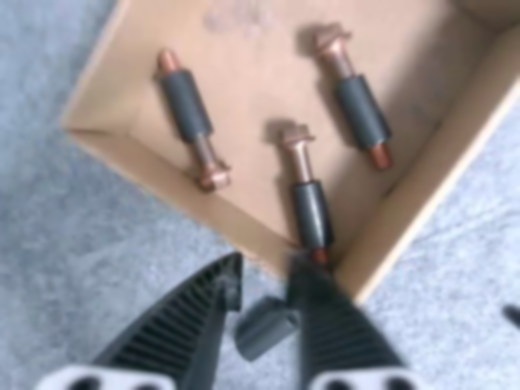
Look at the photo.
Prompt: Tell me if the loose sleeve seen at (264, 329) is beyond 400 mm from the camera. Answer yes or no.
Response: No

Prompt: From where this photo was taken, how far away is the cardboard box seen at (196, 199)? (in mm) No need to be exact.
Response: 178

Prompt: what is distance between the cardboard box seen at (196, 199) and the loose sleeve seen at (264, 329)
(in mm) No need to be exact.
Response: 83

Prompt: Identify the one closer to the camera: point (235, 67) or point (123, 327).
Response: point (235, 67)

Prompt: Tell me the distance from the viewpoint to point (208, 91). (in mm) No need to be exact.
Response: 197

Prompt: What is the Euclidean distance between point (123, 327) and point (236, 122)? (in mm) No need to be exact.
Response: 142

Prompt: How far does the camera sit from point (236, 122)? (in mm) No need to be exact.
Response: 198

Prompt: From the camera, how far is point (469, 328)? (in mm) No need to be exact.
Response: 205

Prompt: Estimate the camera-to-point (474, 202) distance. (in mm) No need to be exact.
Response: 196

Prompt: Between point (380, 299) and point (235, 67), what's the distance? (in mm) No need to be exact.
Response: 150

